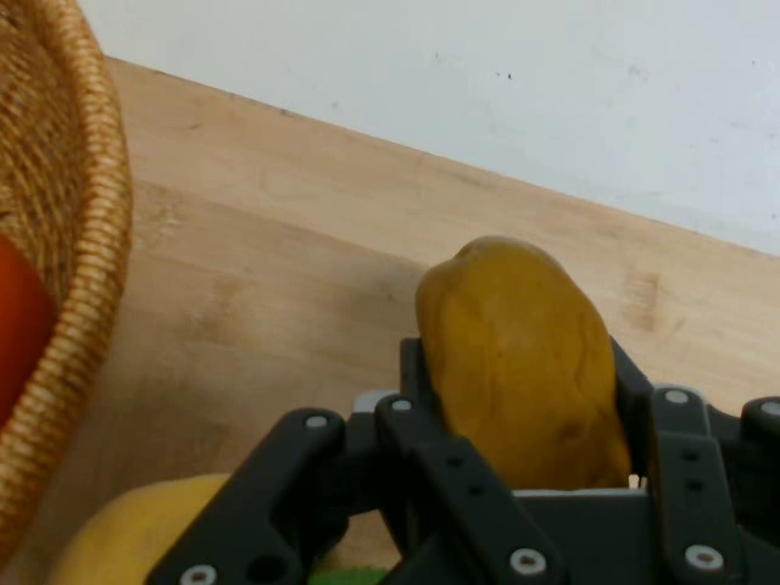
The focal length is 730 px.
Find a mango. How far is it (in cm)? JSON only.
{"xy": [523, 361], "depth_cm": 16.0}
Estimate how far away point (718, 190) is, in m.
0.299
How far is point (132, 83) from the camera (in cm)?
27.2
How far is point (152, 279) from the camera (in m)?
0.246
